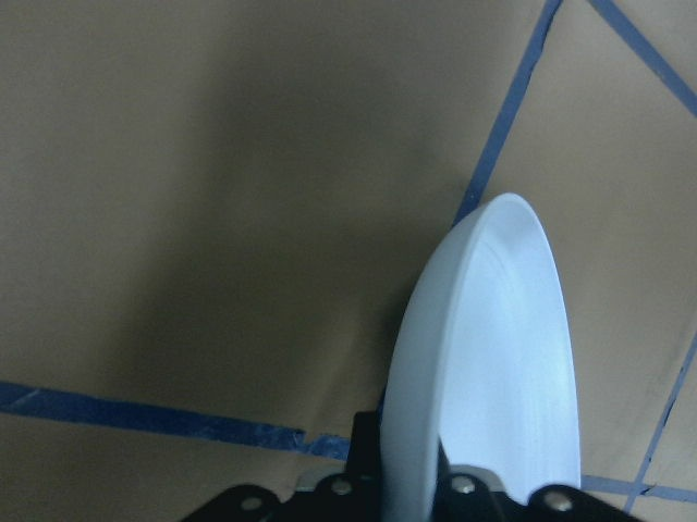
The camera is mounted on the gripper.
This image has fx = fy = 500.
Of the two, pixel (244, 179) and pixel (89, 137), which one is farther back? Pixel (244, 179)
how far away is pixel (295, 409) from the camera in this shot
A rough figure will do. ~0.21 meters
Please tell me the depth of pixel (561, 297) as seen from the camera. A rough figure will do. ~0.24 meters
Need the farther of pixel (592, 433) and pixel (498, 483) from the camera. Pixel (592, 433)
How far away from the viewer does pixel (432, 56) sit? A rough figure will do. ~0.20 meters
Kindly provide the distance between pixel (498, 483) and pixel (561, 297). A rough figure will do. ~0.15 meters
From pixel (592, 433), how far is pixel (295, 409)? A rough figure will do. ~0.21 meters
